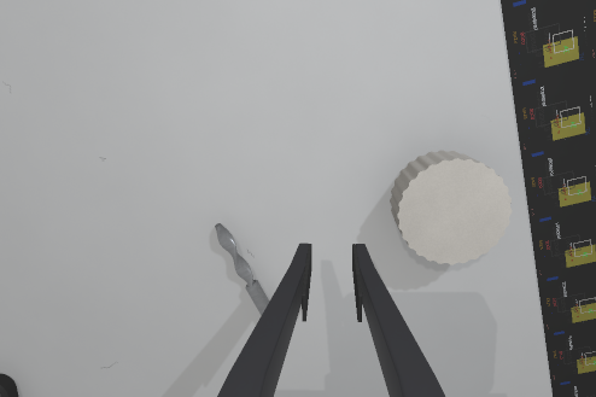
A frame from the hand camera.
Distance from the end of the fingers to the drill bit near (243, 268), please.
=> 6.0 centimetres
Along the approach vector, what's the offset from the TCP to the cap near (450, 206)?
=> 1.3 centimetres
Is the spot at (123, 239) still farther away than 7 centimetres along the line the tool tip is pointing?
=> no
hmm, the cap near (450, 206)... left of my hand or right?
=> right
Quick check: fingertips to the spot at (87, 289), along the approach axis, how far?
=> 3.1 centimetres
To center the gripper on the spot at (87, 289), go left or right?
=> left
